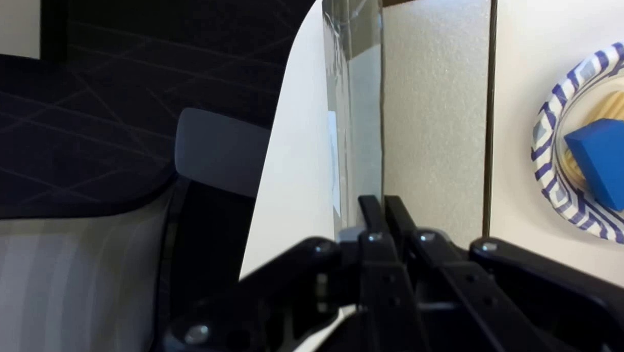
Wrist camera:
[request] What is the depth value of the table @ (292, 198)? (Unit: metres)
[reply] 0.383 metres
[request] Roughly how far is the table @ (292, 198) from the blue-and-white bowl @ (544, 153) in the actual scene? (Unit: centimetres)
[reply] 22.3 centimetres
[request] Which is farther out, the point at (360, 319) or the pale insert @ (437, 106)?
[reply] the pale insert @ (437, 106)
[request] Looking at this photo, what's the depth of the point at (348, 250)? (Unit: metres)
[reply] 0.127 metres
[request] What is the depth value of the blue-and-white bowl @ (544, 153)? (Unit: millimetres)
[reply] 286 millimetres
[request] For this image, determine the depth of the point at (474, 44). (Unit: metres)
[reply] 0.261 metres
